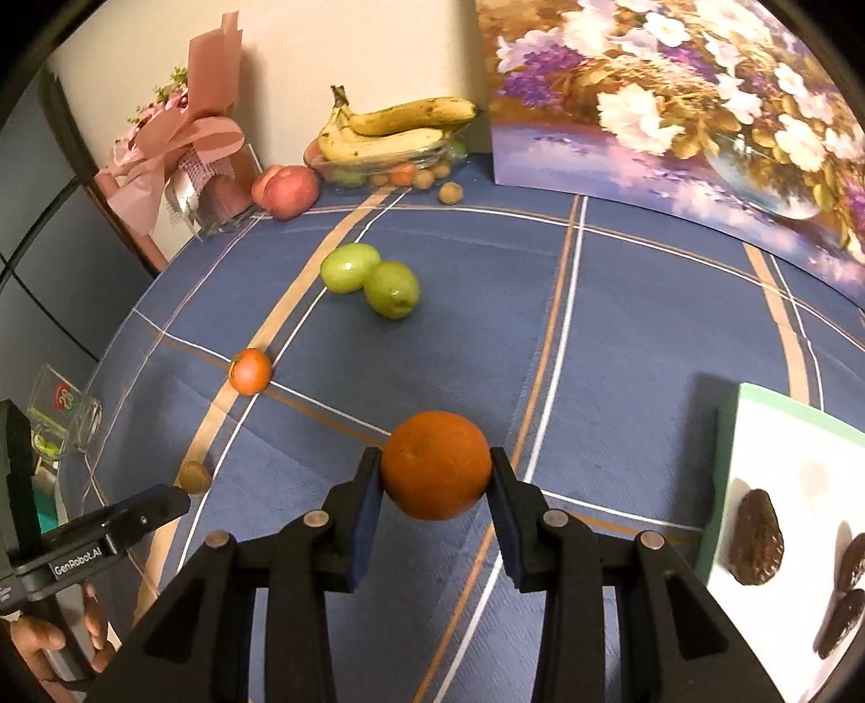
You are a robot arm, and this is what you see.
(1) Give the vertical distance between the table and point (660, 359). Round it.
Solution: Its height is 0 in.
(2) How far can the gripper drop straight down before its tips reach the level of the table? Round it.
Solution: The tips are 2 in up.
